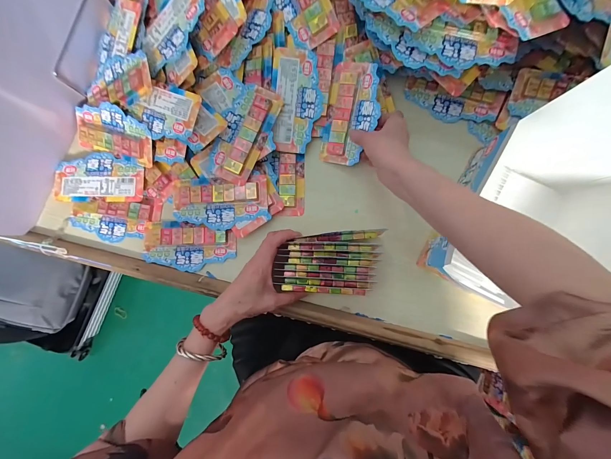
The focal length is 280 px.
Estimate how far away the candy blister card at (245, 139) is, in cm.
41.4
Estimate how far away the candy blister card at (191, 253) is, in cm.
43.8
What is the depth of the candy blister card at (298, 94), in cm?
42.2
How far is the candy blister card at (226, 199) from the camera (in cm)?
42.6
